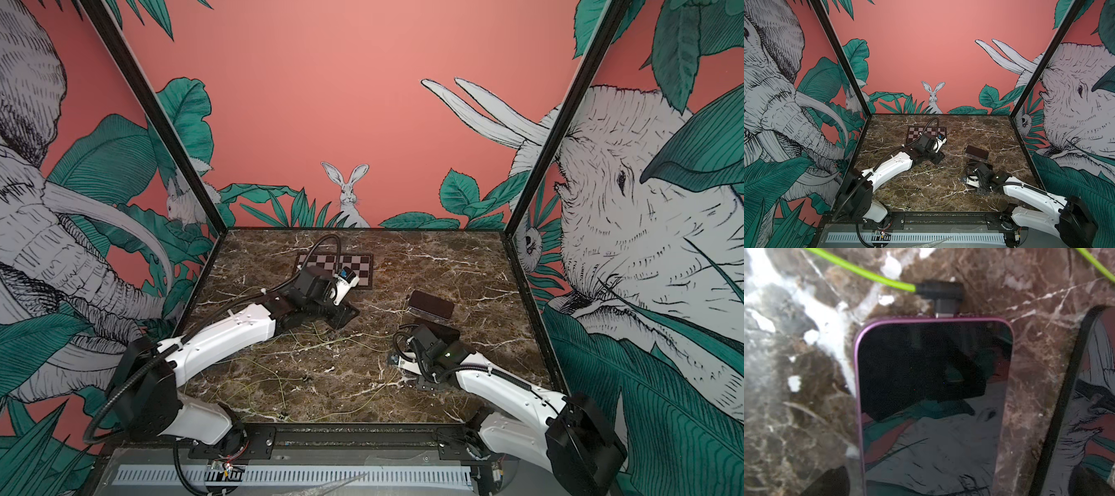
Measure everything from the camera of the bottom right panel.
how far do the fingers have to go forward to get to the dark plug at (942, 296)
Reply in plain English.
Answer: Along where the gripper points, the separation between its tips and the dark plug at (942, 296) is 31 millimetres.
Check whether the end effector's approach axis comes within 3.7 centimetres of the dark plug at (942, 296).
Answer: nope
